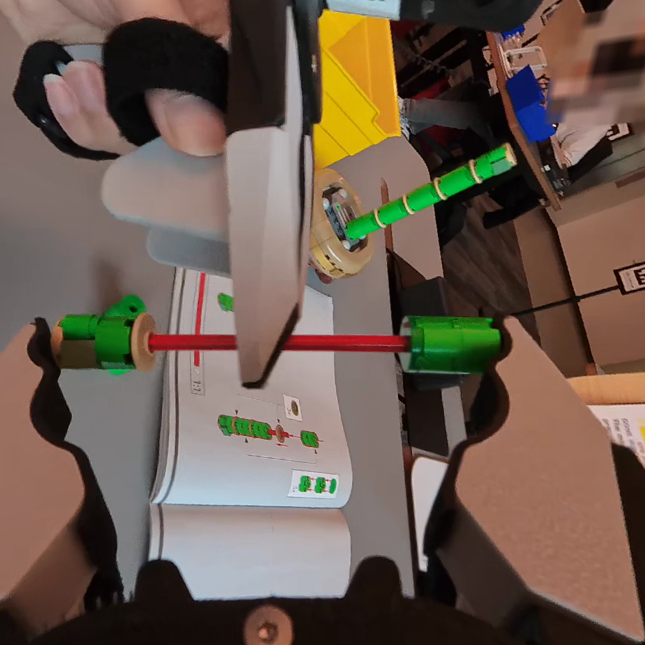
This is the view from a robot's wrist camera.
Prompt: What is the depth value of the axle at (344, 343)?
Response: 121 mm

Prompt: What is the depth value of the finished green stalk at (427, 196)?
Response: 343 mm

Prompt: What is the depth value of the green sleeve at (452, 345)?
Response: 117 mm

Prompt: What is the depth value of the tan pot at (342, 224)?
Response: 378 mm

